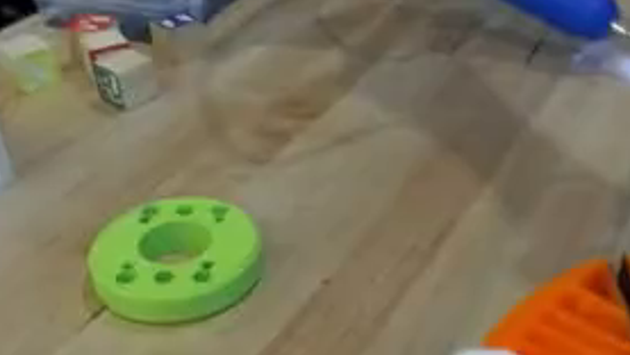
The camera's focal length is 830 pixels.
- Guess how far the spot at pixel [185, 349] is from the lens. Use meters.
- ~0.407 m
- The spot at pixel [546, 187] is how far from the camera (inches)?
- ~19.8 in
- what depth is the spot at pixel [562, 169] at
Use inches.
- ~20.5 in
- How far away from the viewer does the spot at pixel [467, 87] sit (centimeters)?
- ~61.9 cm
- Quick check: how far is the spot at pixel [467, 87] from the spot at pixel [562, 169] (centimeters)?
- ~12.5 cm
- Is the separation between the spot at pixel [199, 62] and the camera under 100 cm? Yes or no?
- Yes
